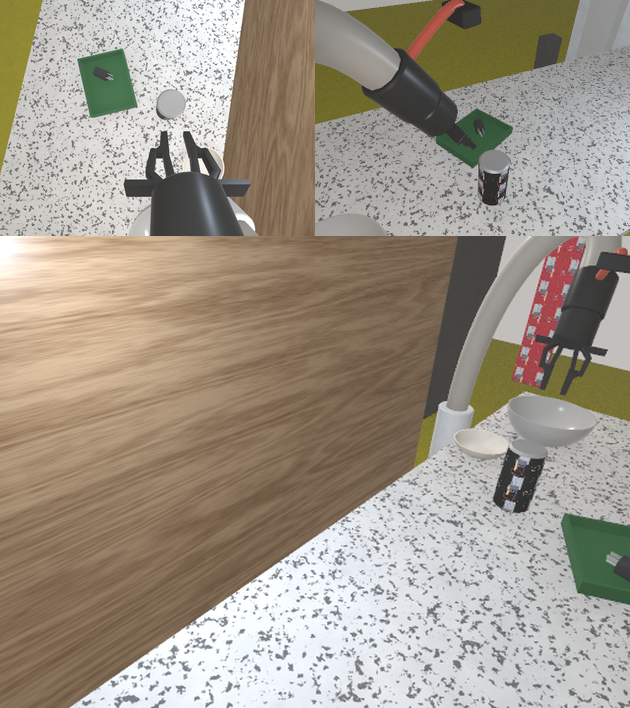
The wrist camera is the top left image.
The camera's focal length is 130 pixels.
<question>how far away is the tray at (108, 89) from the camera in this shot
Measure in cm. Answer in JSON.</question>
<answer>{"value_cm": 40.6}</answer>
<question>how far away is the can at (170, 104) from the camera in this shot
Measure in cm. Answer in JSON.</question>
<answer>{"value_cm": 28.8}</answer>
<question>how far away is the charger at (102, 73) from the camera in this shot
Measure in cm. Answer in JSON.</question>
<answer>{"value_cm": 37.8}</answer>
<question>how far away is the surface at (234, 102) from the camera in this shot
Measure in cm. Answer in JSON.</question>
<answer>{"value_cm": 92.9}</answer>
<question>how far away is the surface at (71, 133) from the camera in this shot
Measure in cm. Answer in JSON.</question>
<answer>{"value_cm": 39.9}</answer>
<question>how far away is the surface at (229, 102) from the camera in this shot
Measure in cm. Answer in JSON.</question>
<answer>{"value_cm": 41.6}</answer>
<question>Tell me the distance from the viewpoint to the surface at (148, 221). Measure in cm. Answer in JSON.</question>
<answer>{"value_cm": 38.3}</answer>
